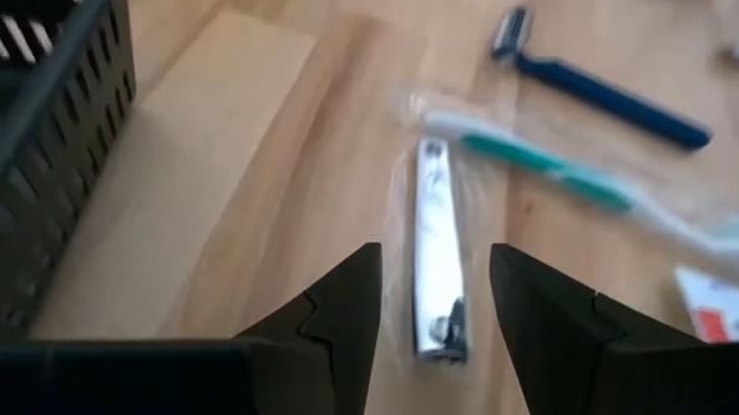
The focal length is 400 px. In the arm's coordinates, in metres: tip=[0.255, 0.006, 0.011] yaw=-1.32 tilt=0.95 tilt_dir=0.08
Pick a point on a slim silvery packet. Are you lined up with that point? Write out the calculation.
Slim silvery packet: at (436, 247)
Where the gripper would land, going straight down: (421, 288)
Offset right in the picture ~ 0.006 m
Offset up in the picture ~ 0.014 m
Picture right, in the arm's axes = (cos(yaw), sin(yaw)) = (cos(-1.32), sin(-1.32)) = (0.248, -0.969)
Picture up, in the arm's axes = (-sin(yaw), cos(yaw)) = (0.969, 0.248)
Move = offset right * picture right + offset up * picture up = 0.006 * (0.248, -0.969) + 0.014 * (0.969, 0.248) = (0.015, -0.002) m
Target = tip + move = (0.255, 0.006) + (0.015, -0.002) = (0.270, 0.004) m
Length of the move = sqrt(0.015**2 + (-0.002)**2) = 0.015 m
Lined up (within 0.02 m)? 0.015 < 0.02, so yes
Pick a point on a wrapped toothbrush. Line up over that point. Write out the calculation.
Wrapped toothbrush: at (586, 191)
Where the gripper would land, going straight down: (421, 288)
Offset right in the picture ~ 0.071 m
Offset up in the picture ~ 0.048 m
Picture right, in the arm's axes = (cos(yaw), sin(yaw)) = (cos(-1.32), sin(-1.32)) = (0.248, -0.969)
Picture up, in the arm's axes = (-sin(yaw), cos(yaw)) = (0.969, 0.248)
Move = offset right * picture right + offset up * picture up = 0.071 * (0.248, -0.969) + 0.048 * (0.969, 0.248) = (0.064, -0.057) m
Target = tip + move = (0.255, 0.006) + (0.064, -0.057) = (0.319, -0.051) m
Length of the move = sqrt(0.064**2 + (-0.057)**2) = 0.086 m
Lined up before the move (within 0.02 m)? 0.086 >= 0.02, so no
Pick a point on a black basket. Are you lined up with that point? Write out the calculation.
Black basket: at (56, 116)
Where the gripper would land, going straight down: (421, 288)
Offset right in the picture ~ -0.093 m
Offset up in the picture ~ 0.019 m
Picture right, in the arm's axes = (cos(yaw), sin(yaw)) = (cos(-1.32), sin(-1.32)) = (0.248, -0.969)
Picture up, in the arm's axes = (-sin(yaw), cos(yaw)) = (0.969, 0.248)
Move = offset right * picture right + offset up * picture up = -0.093 * (0.248, -0.969) + 0.019 * (0.969, 0.248) = (-0.005, 0.095) m
Target = tip + move = (0.255, 0.006) + (-0.005, 0.095) = (0.250, 0.101) m
Length of the move = sqrt((-0.005)**2 + 0.095**2) = 0.095 m
Lined up (within 0.02 m)? 0.095 >= 0.02, so no
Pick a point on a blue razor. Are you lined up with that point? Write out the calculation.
Blue razor: at (605, 85)
Where the gripper would land, going straight down: (421, 288)
Offset right in the picture ~ 0.094 m
Offset up in the picture ~ 0.107 m
Picture right, in the arm's axes = (cos(yaw), sin(yaw)) = (cos(-1.32), sin(-1.32)) = (0.248, -0.969)
Picture up, in the arm's axes = (-sin(yaw), cos(yaw)) = (0.969, 0.248)
Move = offset right * picture right + offset up * picture up = 0.094 * (0.248, -0.969) + 0.107 * (0.969, 0.248) = (0.127, -0.065) m
Target = tip + move = (0.255, 0.006) + (0.127, -0.065) = (0.382, -0.059) m
Length of the move = sqrt(0.127**2 + (-0.065)**2) = 0.143 m
Lined up (within 0.02 m)? 0.143 >= 0.02, so no
